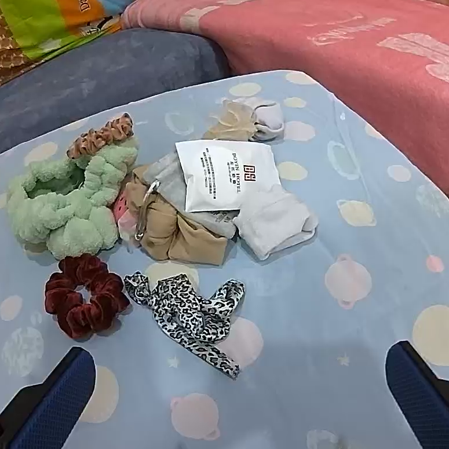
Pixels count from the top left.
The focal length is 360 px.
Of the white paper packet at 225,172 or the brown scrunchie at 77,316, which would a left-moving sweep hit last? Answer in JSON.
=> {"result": "the brown scrunchie"}
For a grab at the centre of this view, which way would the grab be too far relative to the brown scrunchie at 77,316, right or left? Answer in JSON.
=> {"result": "right"}
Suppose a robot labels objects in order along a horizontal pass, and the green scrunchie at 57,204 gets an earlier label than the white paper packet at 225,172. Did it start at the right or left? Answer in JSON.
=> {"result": "left"}
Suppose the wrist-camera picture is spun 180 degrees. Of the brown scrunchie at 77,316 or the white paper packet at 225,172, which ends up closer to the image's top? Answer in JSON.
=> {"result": "the brown scrunchie"}
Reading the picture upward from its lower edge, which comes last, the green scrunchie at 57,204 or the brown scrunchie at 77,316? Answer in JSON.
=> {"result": "the green scrunchie"}
